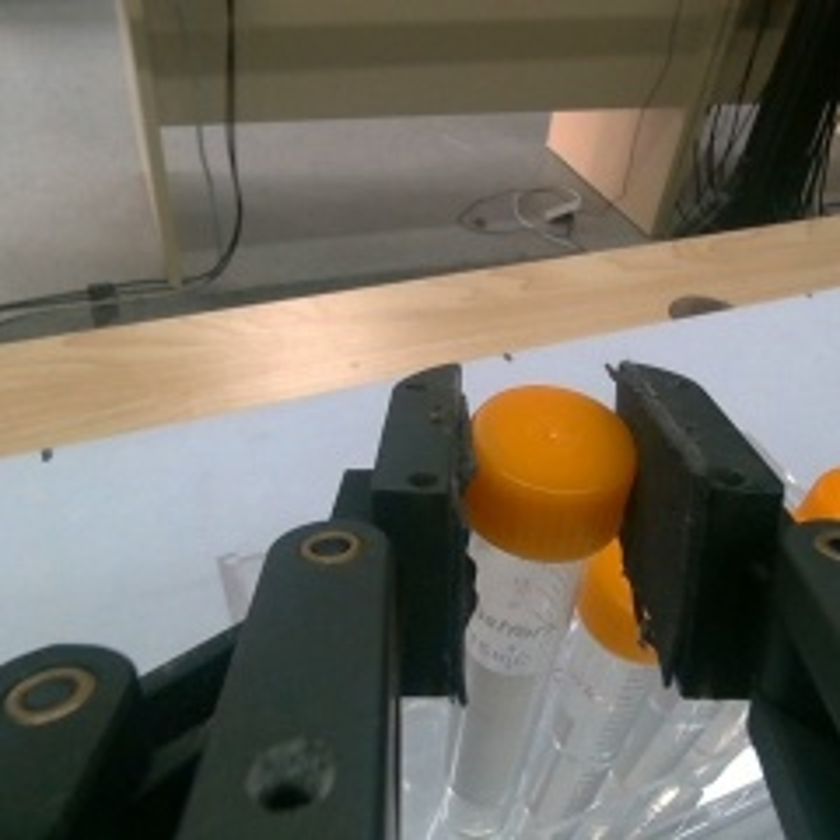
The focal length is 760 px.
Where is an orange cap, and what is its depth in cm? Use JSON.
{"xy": [551, 446], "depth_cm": 9.8}
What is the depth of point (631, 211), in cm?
198.1
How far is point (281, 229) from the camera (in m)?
1.755
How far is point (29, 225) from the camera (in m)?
1.673
